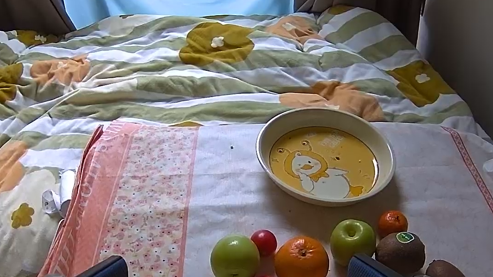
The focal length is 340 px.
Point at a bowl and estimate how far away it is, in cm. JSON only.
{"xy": [295, 119], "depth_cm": 53.4}
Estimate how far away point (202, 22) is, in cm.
116.5
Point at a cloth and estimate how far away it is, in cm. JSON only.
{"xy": [159, 194], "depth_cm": 46.5}
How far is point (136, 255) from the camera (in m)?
0.397
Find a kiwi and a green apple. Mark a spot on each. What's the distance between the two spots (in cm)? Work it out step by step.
Kiwi: pixel (400, 252), depth ≈ 34.1 cm
Green apple: pixel (234, 258), depth ≈ 34.4 cm
Offset across the image ≈ 18.2 cm
Depth offset = 34.4 - 34.1 = 0.3 cm
Distance = sqrt(offset across the image^2 + depth offset^2) = sqrt(18.2^2 + 0.3^2) = 18.2 cm
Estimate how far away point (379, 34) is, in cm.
110.9
